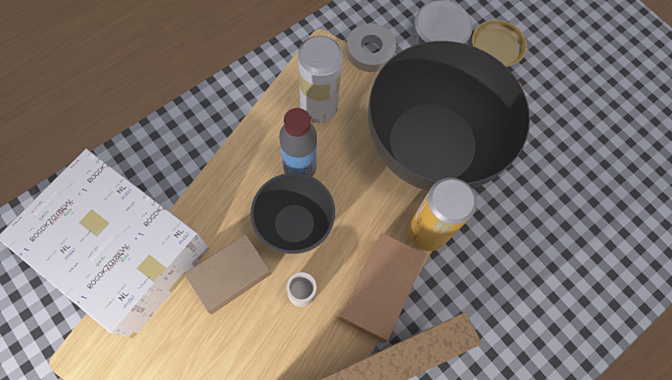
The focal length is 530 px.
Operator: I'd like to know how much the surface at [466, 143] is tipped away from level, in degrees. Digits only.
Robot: 0
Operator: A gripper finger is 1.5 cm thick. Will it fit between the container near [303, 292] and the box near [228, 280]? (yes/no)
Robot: yes
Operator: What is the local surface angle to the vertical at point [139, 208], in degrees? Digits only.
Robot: 90
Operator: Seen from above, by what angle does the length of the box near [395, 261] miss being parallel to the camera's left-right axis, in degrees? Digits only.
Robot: 64
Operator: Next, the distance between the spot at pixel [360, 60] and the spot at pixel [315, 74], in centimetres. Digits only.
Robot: 15.6
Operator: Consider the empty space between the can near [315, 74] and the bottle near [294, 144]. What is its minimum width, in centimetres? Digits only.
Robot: 4.5
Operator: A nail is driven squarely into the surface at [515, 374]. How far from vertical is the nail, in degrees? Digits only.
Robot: 0
